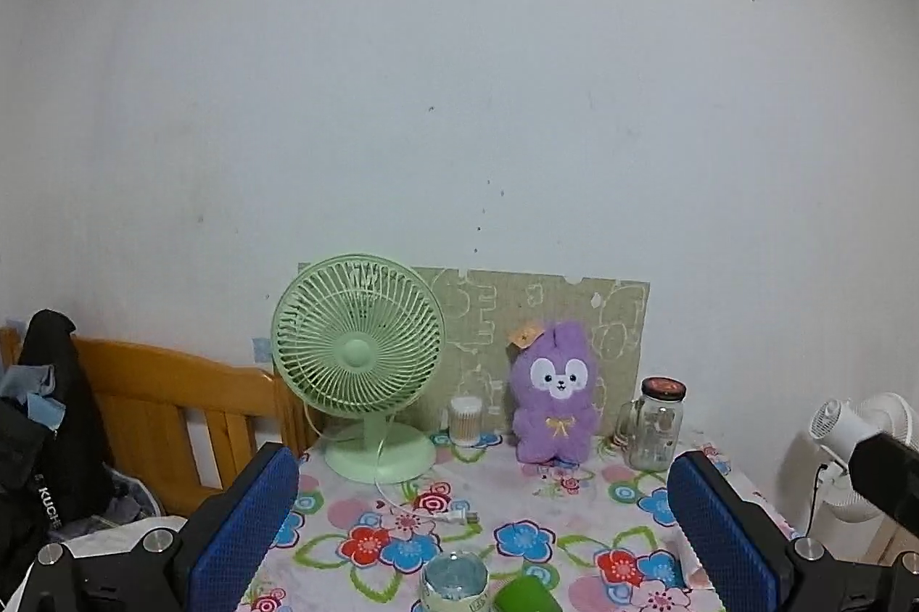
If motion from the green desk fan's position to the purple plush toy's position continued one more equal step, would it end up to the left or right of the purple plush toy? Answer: right
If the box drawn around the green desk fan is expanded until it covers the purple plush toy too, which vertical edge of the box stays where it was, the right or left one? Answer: left
